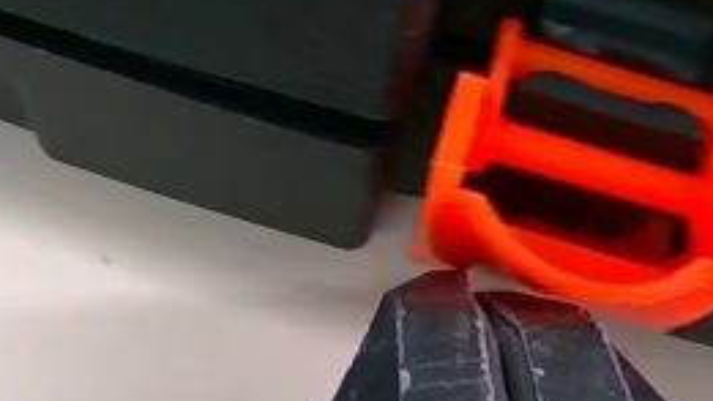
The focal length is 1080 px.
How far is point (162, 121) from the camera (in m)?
0.108
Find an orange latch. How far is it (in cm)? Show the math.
Position in the image: (602, 170)
Edges: (570, 302), (638, 72)
Apparent size = √((638 − 570)² + (302 − 72)²) = 240 px
Actual size ≈ 2.0 cm
Distance = focal length × actual size ÷ apparent size = 1080 × 2.0 ÷ 240 = 9.0 cm
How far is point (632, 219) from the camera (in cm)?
9.1
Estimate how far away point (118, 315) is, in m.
0.119
